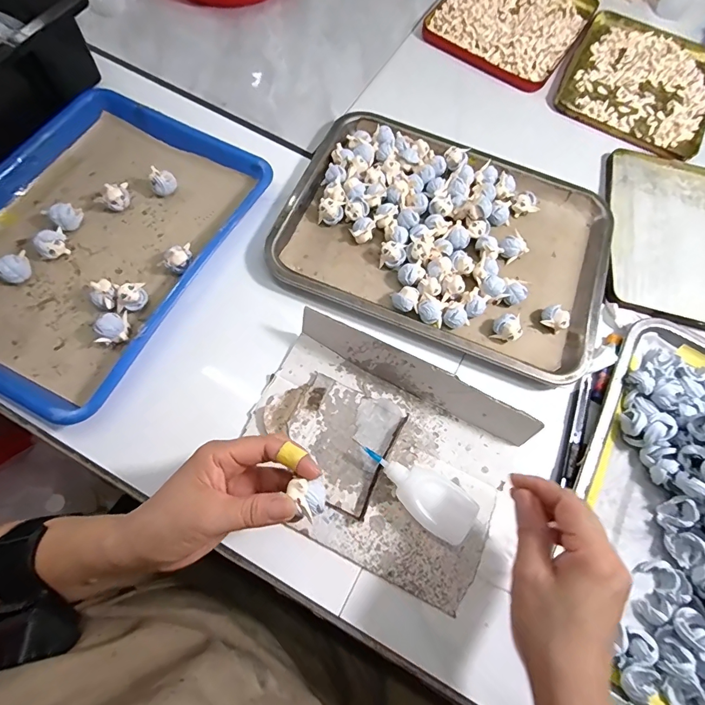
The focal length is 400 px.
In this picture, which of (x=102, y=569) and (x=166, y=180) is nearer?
(x=102, y=569)

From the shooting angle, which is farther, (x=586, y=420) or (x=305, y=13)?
(x=305, y=13)

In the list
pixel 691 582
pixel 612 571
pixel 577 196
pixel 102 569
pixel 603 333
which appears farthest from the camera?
pixel 577 196

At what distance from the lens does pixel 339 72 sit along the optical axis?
0.54 meters

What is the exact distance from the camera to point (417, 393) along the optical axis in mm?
381

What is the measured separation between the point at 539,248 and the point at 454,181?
12.3cm

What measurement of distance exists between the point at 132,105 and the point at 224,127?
0.12 metres

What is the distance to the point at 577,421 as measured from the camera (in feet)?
1.27

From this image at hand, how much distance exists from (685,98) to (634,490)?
546 mm

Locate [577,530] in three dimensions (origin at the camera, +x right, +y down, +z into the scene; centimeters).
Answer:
(13.9, 11.0, 25.1)

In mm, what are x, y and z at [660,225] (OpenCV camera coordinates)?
(366, -150, 480)

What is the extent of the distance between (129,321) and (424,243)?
0.31 metres

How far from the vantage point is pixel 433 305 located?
0.40 meters

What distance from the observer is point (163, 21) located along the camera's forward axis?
578mm

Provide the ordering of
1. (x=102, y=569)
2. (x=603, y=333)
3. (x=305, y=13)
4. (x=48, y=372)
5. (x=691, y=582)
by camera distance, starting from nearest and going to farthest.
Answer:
(x=102, y=569) < (x=691, y=582) < (x=48, y=372) < (x=603, y=333) < (x=305, y=13)

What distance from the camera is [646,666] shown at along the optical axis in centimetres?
30.3

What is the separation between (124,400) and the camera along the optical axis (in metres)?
0.38

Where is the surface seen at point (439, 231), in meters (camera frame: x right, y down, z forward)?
(0.094, -0.130, 0.436)

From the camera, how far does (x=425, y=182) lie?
46.2cm

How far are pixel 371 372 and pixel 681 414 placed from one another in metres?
0.29

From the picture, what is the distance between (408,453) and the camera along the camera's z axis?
36.9cm

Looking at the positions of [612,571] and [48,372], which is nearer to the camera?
[612,571]

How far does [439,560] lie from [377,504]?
0.07 m
